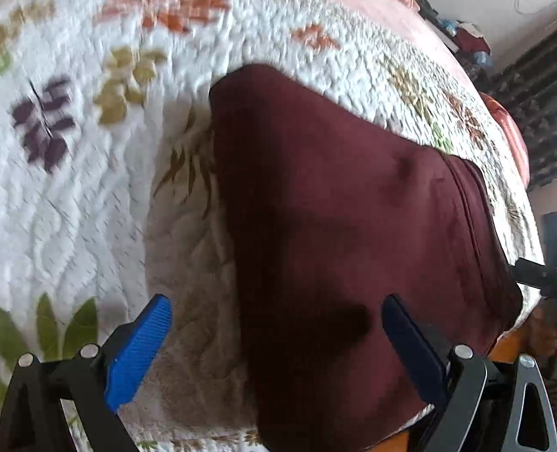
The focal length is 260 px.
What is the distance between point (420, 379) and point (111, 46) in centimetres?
30.6

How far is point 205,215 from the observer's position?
0.159m

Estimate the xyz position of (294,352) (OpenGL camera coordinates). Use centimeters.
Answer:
(0.7, -5.7, -11.0)

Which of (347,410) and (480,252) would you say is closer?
(347,410)

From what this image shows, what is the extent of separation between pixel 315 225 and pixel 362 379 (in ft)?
0.264

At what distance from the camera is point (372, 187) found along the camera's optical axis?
0.506ft

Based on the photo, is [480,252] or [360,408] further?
[480,252]

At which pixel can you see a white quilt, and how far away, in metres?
(73, 210), 0.122 metres

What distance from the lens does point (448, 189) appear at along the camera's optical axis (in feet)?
0.627

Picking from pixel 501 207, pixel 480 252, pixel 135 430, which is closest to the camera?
pixel 135 430

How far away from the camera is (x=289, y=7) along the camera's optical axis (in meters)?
0.290

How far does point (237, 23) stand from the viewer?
231 millimetres

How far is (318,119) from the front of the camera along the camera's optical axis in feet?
0.506

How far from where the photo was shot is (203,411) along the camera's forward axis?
0.389ft

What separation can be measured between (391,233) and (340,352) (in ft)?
0.250

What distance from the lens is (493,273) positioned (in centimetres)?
17.4

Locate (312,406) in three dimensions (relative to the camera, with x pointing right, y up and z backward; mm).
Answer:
(16, -83, -100)

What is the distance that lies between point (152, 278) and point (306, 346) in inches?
3.58
